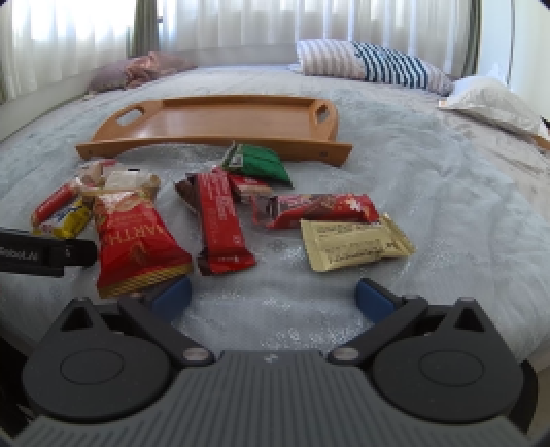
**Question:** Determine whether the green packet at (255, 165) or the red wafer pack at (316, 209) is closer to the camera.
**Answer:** The red wafer pack

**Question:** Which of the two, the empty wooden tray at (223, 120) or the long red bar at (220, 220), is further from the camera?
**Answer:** The empty wooden tray

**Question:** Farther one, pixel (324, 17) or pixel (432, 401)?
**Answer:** Pixel (324, 17)

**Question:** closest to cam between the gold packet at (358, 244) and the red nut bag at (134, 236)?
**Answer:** The red nut bag

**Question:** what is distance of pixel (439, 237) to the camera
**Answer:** 17.1 cm

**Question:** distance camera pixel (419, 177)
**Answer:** 25.3 cm

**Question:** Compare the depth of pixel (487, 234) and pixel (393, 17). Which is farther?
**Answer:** Pixel (393, 17)

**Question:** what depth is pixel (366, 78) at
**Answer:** 104.8 cm

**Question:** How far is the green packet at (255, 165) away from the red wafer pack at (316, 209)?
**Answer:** 7.1 cm

